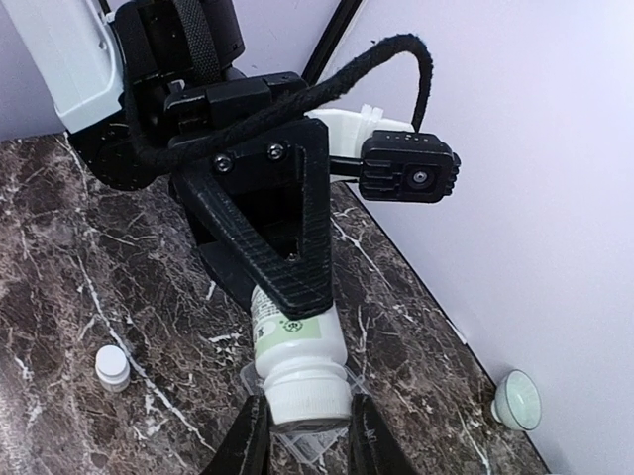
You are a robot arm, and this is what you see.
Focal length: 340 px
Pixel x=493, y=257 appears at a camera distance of 0.53m.
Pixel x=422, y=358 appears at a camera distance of 0.50m.
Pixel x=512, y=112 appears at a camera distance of 0.46m.
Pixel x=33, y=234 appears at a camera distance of 0.33m.
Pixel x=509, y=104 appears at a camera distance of 0.46m.
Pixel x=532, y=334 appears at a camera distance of 0.49m.
